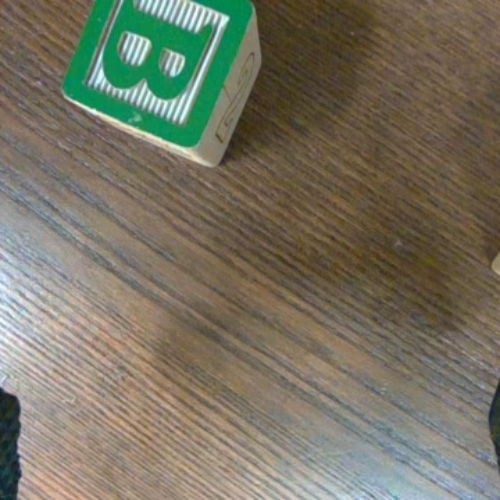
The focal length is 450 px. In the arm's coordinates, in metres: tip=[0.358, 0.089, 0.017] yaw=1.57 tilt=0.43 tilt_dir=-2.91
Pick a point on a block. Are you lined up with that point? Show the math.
Block: pixel (161, 75)
Spot straight below the gripper: (248, 374)
Error right in the picture ≈ -0.015 m
Error up in the picture ≈ 0.067 m
Picture right, in the arm's axes = (cos(yaw), sin(yaw)) = (cos(1.57), sin(1.57)) = (0.001, 1.000)
Picture up, in the arm's axes = (-sin(yaw), cos(yaw)) = (-1.000, 0.001)
Move = error right × picture right + error up × picture up = -0.015 × (0.001, 1.000) + 0.067 × (-1.000, 0.001) = (-0.067, -0.015) m
Target = tip + move = (0.358, 0.089) + (-0.067, -0.015) = (0.291, 0.074) m
Length of the move = √((-0.067)² + (-0.015)²) = 0.069 m
Lined up (within 0.02 m)? 0.069 ≥ 0.02, so no
